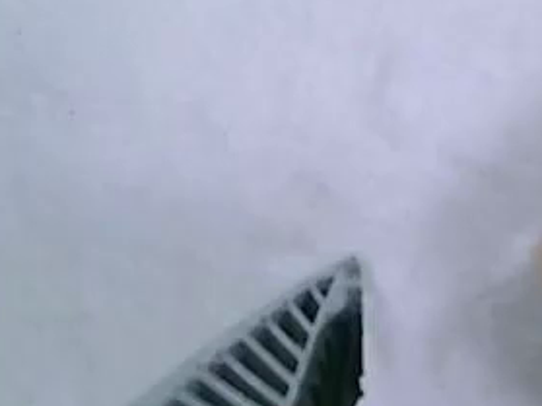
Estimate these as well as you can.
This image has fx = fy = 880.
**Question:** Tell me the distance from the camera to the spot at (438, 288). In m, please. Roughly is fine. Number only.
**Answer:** 0.18

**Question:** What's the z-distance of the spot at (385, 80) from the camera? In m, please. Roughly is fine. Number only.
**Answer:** 0.19

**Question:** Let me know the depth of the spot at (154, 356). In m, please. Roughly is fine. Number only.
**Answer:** 0.19

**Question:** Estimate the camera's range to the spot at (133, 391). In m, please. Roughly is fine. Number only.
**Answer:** 0.19

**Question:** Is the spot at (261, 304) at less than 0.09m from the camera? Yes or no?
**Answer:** no

